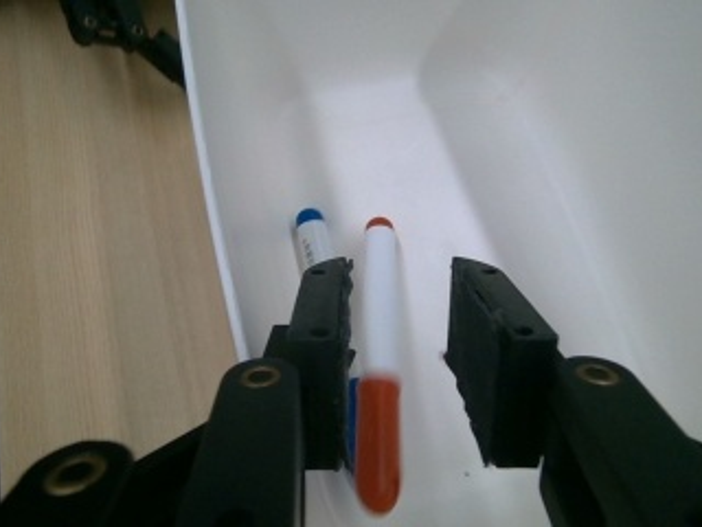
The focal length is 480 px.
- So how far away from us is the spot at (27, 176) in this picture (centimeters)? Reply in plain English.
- From the viewpoint of this photo, the spot at (27, 176) is 26.0 centimeters away.
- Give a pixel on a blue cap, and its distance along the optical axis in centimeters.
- (310, 216), 24.0 centimeters
